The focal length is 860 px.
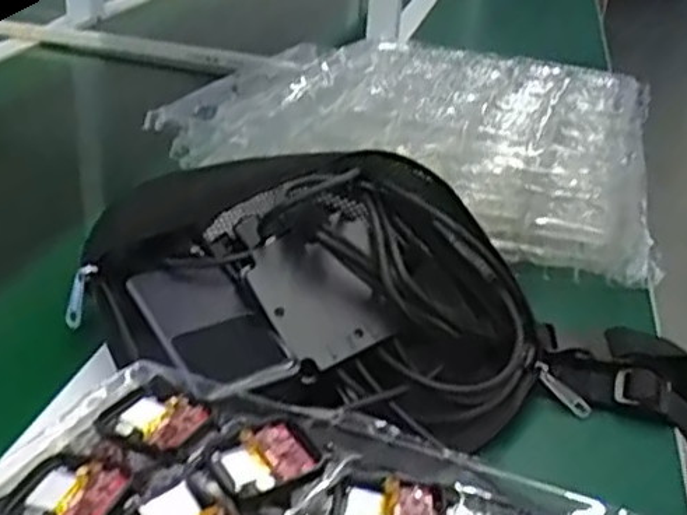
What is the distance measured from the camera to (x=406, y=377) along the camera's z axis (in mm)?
448

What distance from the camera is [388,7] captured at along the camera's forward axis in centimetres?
117.3

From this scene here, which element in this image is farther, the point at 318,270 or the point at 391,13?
the point at 391,13

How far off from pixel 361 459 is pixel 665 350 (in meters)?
0.259

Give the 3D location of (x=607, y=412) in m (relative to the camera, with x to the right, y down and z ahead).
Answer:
(0.153, 0.089, 0.490)

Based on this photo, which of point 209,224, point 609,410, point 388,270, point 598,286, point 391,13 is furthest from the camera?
point 391,13

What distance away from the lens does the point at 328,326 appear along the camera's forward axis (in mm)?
452

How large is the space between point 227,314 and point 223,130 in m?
0.253

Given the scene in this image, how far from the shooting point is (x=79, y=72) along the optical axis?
4.296ft

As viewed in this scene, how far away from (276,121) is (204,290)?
0.222 m

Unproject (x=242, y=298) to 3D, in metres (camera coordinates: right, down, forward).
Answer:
(-0.055, 0.023, 0.469)

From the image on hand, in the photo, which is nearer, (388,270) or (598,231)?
(388,270)

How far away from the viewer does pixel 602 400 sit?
0.497 m

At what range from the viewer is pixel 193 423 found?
36.6cm

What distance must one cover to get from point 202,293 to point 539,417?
20.7cm

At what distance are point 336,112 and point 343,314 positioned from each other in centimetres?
24.7

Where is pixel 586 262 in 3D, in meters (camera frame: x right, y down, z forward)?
(0.184, 0.004, 0.639)

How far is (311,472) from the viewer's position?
34.2 cm

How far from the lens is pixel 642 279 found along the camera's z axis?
624 millimetres

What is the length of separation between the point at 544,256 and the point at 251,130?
0.246 metres

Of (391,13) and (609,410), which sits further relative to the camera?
(391,13)

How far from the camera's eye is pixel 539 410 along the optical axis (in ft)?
1.631

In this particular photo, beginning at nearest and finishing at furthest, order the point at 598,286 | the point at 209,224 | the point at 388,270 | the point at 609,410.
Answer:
1. the point at 388,270
2. the point at 609,410
3. the point at 209,224
4. the point at 598,286
